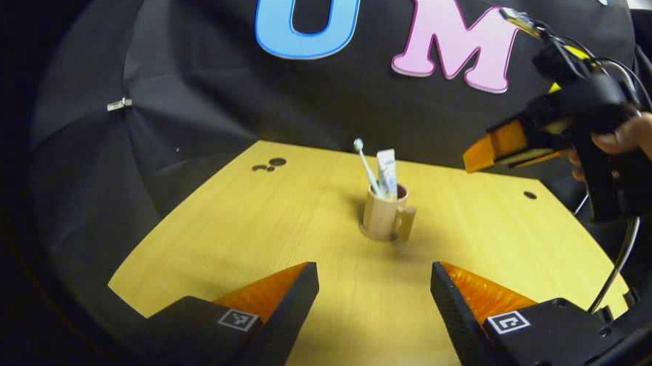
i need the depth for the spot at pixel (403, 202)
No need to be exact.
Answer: The spot at pixel (403, 202) sits about 16 in away.
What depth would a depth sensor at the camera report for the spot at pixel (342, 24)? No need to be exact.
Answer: Roughly 18 in from the viewpoint.
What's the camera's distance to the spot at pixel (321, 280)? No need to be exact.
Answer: 14 in.
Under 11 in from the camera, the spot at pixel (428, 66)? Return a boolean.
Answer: False
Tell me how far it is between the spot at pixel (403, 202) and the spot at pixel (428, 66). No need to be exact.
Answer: roughly 16 in
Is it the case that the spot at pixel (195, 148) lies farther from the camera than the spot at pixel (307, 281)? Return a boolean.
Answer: True
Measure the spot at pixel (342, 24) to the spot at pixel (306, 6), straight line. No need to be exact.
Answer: That's roughly 5 in.
